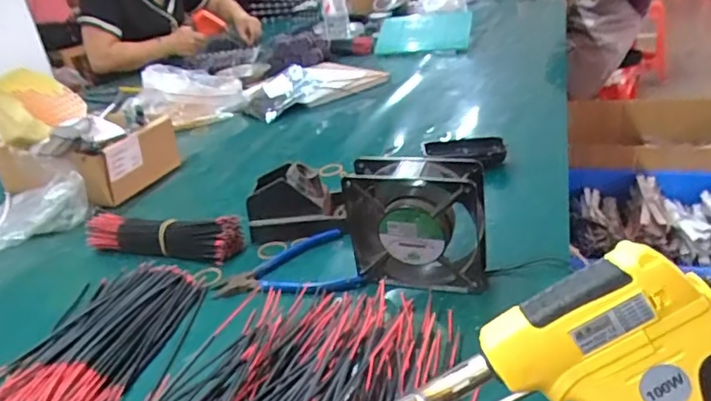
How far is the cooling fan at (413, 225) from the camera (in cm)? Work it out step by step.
Endpoints: (346, 225), (485, 225)
Actual span ≈ 12.7 cm
Span in pixels = 485 - 346 = 139 px
Focal length ≈ 540 px
Depth = focal length * actual span / span in pixels = 540 * 12.7 / 139 = 49.3 cm
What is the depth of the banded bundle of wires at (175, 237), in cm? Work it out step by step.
Endpoints: (86, 235), (245, 240)
Actual span ≈ 18.5 cm
Span in pixels = sqrt((245 - 86)^2 + (240 - 235)^2) = 159 px
Depth = focal length * actual span / span in pixels = 540 * 18.5 / 159 = 62.8 cm
